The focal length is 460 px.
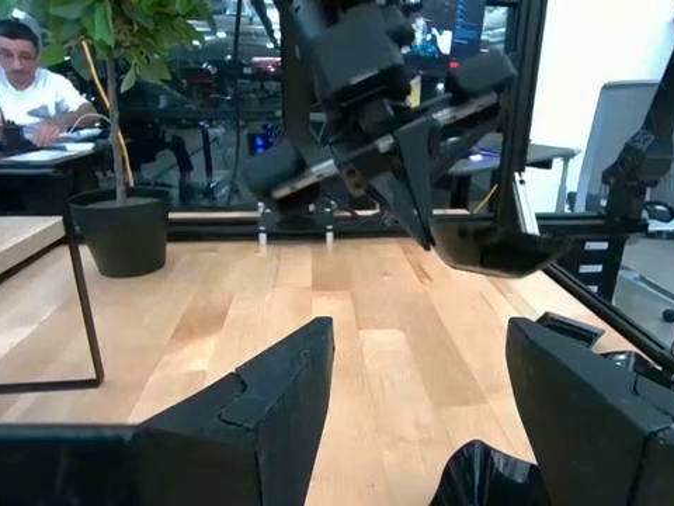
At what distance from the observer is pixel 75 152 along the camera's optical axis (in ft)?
6.93

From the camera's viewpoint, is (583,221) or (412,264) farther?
(583,221)

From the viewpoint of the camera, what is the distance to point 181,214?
82.4 centimetres

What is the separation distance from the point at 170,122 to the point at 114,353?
2.99m

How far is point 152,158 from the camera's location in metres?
3.21

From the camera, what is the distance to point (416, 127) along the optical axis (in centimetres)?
29.3

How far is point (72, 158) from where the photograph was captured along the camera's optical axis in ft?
6.73

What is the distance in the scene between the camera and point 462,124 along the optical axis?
1.032ft

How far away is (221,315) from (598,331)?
396mm

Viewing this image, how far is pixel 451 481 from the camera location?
255mm

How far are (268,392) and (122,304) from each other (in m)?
0.54

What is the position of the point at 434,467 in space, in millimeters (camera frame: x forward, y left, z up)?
(304, -67, -147)

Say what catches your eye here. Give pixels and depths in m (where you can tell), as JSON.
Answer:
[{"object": "plate", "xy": [492, 252], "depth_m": 0.262}, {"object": "person", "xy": [13, 78]}]

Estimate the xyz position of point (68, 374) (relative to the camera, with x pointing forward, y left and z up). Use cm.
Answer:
(41.8, 23.4, -10.7)

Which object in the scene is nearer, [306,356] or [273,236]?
[306,356]

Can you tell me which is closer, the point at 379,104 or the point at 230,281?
the point at 379,104

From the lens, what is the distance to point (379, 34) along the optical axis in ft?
0.85

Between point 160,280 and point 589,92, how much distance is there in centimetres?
277.3
